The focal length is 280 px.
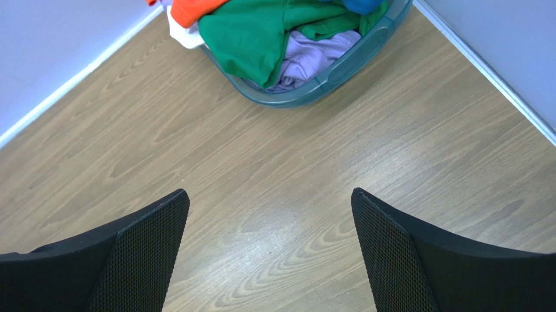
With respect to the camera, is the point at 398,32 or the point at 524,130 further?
the point at 398,32

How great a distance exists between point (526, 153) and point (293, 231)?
0.927 ft

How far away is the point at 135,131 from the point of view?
0.51 m

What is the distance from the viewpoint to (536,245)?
0.960ft

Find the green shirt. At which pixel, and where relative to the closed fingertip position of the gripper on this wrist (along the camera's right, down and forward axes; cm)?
(251, 36), offset (-2.5, -15.5, 16.5)

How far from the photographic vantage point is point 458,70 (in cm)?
35.0

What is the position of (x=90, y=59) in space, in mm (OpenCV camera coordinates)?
(-386, -201, 575)

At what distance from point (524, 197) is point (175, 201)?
359 millimetres

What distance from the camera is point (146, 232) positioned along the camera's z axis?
10.3 cm

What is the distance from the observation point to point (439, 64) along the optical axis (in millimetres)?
359

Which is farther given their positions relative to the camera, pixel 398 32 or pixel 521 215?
pixel 398 32

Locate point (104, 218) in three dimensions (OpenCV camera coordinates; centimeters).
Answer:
(-30.3, 10.6, 48.9)

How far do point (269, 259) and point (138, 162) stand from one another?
11.21 inches

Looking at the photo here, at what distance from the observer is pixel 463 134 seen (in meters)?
0.33

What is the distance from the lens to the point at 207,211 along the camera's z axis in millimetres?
426

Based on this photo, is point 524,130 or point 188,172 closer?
point 524,130

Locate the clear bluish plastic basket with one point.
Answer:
(352,65)

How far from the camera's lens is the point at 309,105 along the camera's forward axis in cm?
40.6

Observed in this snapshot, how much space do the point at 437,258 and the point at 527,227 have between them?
325mm
